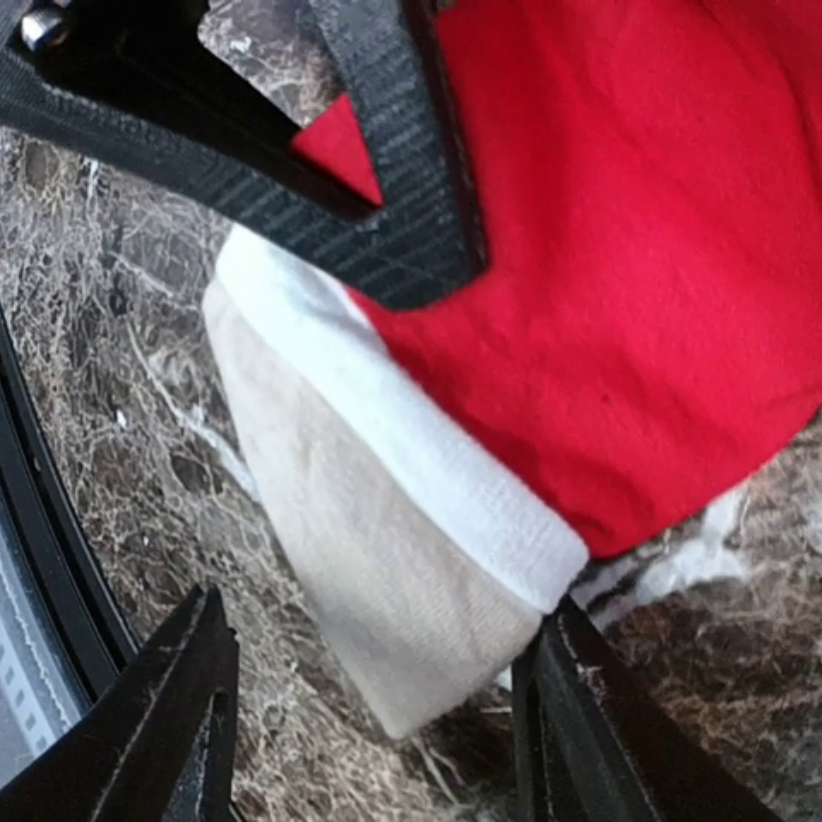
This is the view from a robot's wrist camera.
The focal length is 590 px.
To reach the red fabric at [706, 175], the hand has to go right.
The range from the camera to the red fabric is seven centimetres.
